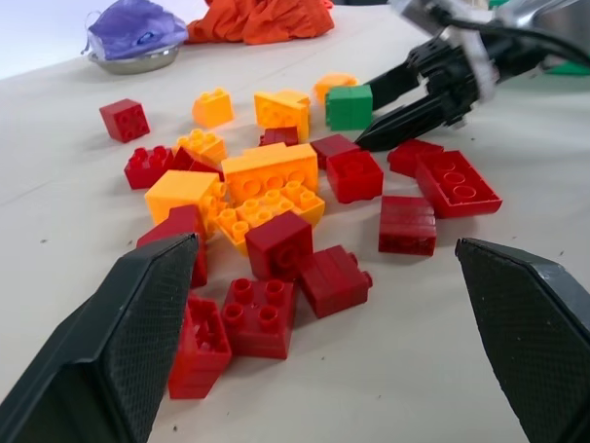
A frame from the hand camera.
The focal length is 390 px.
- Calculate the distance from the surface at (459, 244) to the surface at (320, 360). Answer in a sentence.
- From the surface at (459, 244) to the surface at (320, 360) it is 90mm.
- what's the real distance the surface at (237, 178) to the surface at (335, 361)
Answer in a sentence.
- Taking depth into account, the surface at (237, 178) and the surface at (335, 361) are 126mm apart.
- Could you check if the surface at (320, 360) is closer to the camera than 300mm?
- yes
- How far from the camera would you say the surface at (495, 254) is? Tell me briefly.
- The surface at (495, 254) is at a depth of 84mm.
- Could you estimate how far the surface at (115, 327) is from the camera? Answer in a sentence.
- The distance from the camera to the surface at (115, 327) is 60mm.
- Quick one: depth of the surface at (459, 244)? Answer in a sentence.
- The image puts the surface at (459, 244) at a depth of 103mm.
